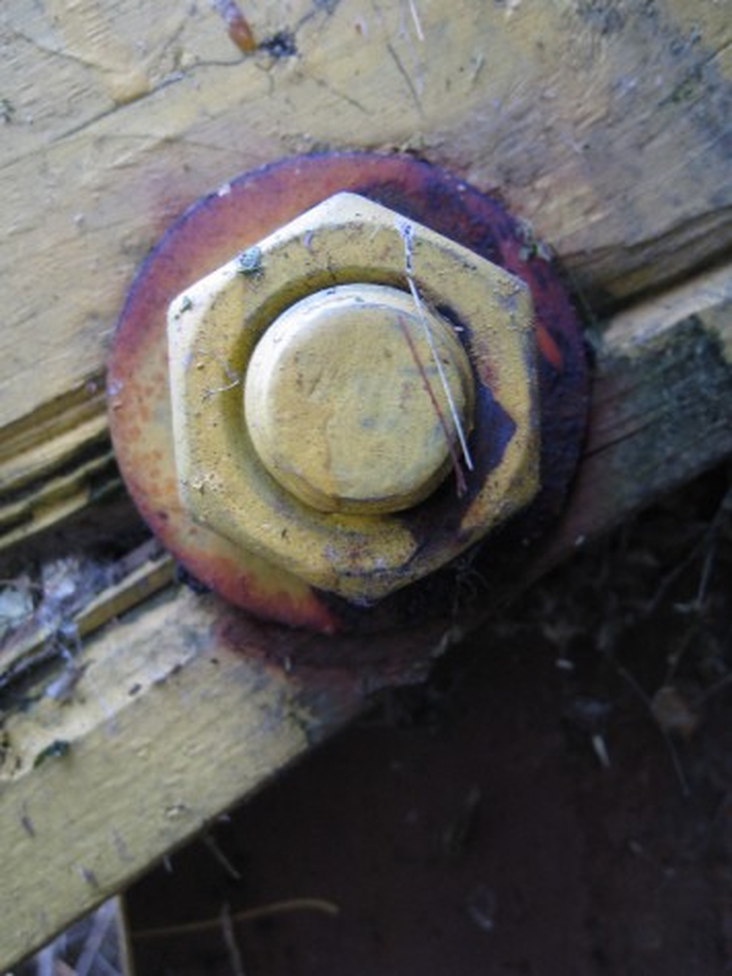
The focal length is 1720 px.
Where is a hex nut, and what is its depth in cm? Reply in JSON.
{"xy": [473, 383], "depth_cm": 14.3}
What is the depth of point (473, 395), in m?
0.143
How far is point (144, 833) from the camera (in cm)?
15.6
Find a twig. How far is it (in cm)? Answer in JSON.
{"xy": [430, 338], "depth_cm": 13.6}
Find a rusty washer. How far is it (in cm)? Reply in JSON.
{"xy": [348, 389], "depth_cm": 13.5}
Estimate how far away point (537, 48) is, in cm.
15.4
